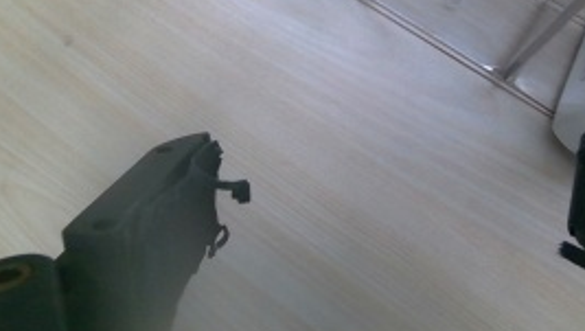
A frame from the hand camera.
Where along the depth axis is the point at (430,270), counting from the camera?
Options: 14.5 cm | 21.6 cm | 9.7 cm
21.6 cm

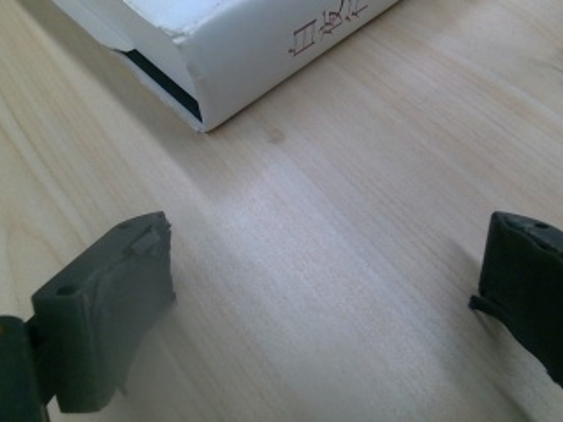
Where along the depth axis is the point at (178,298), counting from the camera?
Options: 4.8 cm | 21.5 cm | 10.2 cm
10.2 cm

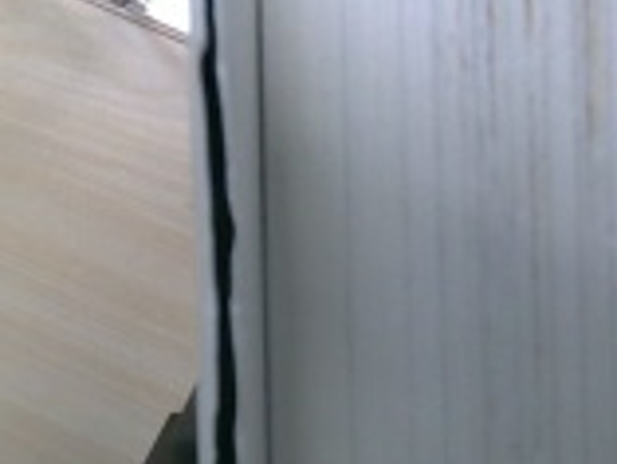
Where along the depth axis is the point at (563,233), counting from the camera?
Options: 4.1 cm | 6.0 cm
6.0 cm

